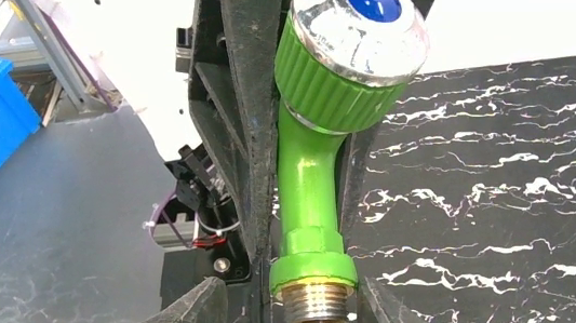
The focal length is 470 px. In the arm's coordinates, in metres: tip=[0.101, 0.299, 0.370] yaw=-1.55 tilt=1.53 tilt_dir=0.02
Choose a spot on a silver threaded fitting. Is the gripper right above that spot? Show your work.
Silver threaded fitting: pixel (313, 300)
Spot straight below the gripper: (288, 288)
Error right in the image ≈ 0.009 m
Error up in the image ≈ -0.008 m
Image right, in the arm's axes = (cos(yaw), sin(yaw)) = (cos(-1.55), sin(-1.55)) = (0.021, -1.000)
Image up, in the arm's axes = (-sin(yaw), cos(yaw)) = (1.000, 0.021)
Move = error right · image right + error up · image up = 0.009 · (0.021, -1.000) + (-0.008) · (1.000, 0.021) = (-0.008, -0.009) m
Target = tip + move = (0.101, 0.299) + (-0.008, -0.009) = (0.093, 0.290) m
Distance to move = √((-0.008)² + (-0.009)²) = 0.012 m
Lined up (within 0.02 m)? 0.012 < 0.02, so yes
